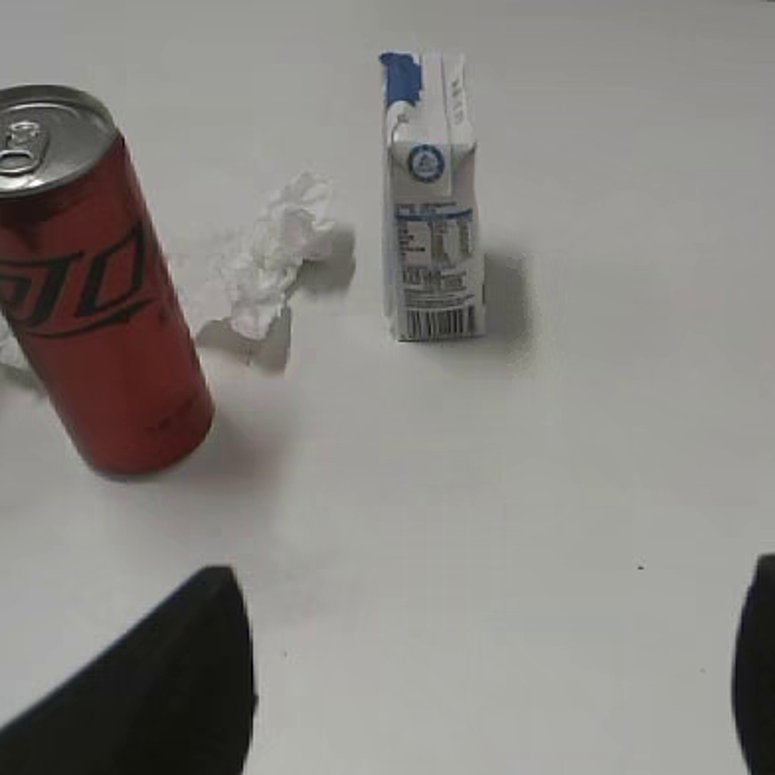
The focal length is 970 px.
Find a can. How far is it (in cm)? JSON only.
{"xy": [38, 188], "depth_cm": 27.6}
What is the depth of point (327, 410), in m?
0.40
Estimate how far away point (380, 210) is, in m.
0.49
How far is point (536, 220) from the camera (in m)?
0.48
